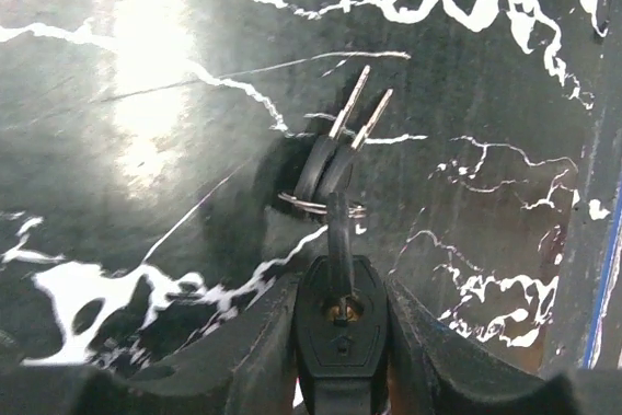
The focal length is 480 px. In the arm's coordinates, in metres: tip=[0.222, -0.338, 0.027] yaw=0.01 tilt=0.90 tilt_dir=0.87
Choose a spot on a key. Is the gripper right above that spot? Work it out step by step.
Key: at (337, 231)
Where the gripper would land: (317, 277)
Offset right in the picture ≈ -0.012 m (as if seen from straight overhead; perspective puts the point's pixel right of the landing spot)
Offset up in the picture ≈ 0.022 m
Picture right, in the arm's axes = (cos(yaw), sin(yaw)) = (cos(0.01), sin(0.01)) = (1.000, 0.010)
Picture up, in the arm's axes = (-sin(yaw), cos(yaw)) = (-0.010, 1.000)
Move = offset right * picture right + offset up * picture up = -0.012 * (1.000, 0.010) + 0.022 * (-0.010, 1.000) = (-0.012, 0.022) m
Goal = tip + move = (0.222, -0.338) + (-0.012, 0.022) = (0.210, -0.316) m
Length of the move = sqrt((-0.012)^2 + 0.022^2) = 0.025 m
Lined up (within 0.02 m)? 0.025 >= 0.02, so no
